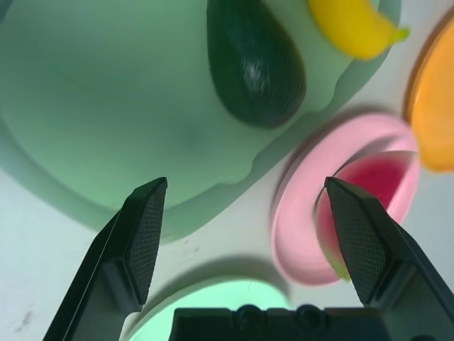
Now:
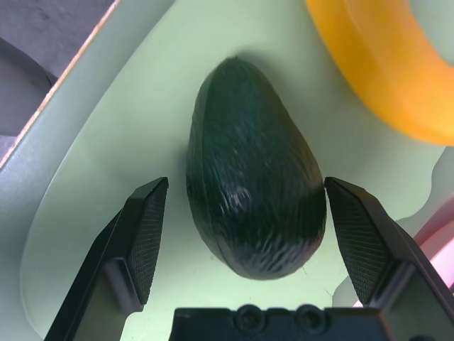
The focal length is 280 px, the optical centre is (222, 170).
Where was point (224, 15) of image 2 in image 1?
out of view
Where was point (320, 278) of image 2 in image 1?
[250, 146]
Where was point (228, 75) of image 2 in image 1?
out of view
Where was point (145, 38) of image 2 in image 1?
out of view
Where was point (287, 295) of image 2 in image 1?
[223, 154]
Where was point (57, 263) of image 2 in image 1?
[32, 53]
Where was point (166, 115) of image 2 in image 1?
out of view
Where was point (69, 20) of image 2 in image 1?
out of view
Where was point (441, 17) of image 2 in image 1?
out of view
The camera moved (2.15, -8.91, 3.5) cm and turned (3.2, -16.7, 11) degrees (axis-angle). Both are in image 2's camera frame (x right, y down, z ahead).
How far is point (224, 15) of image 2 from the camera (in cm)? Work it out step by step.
Same point in image 1: out of view, so can't triangulate
Depth by eye ~ 13.1 cm
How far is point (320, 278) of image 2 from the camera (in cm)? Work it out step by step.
Same point in image 1: (250, 146)
Lens distortion: small
Corrected for the turn = (250, 146) rotated by (-3.2, 16.7, -11) degrees = (333, 147)
Shift in y = 147 - 278 = -131 px
Pixels from centre = 147 - 170 = -23 px
Depth = (focal length * move down - pixels from centre * move ahead) / shift = (280 * (-8.91) - (-23) * 3.5) / (-131) = (-2494.8 - (-80.5)) / (-131) = -2414.3 / (-131) = 18.4 cm
